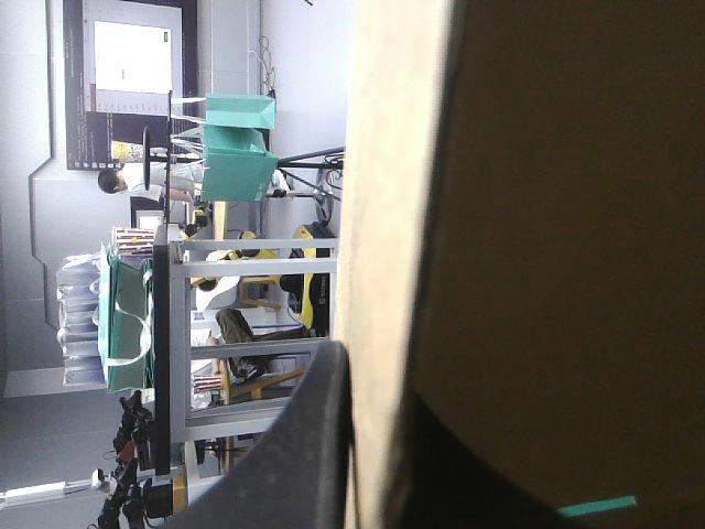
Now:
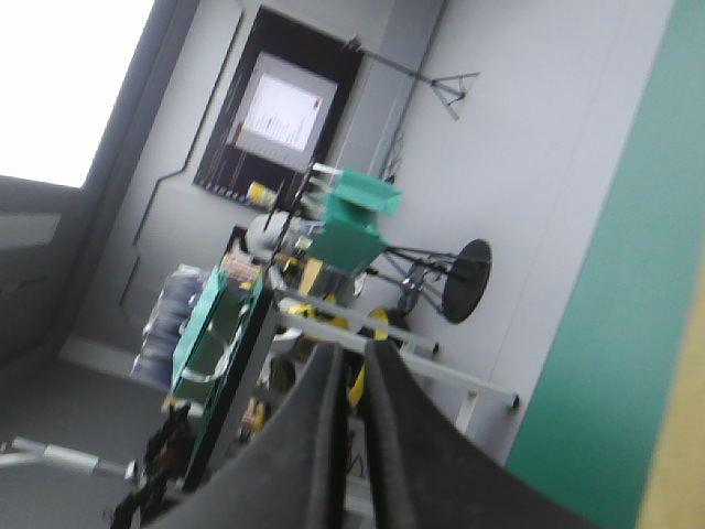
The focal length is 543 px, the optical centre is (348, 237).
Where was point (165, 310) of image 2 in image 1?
[72, 306]
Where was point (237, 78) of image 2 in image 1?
[69, 35]
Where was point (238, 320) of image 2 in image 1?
[145, 288]
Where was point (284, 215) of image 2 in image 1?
[162, 165]
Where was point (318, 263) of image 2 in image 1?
[222, 204]
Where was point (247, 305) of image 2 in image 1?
[149, 270]
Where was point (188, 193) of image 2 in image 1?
[68, 180]
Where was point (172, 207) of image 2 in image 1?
[56, 200]
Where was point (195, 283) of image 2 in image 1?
[91, 268]
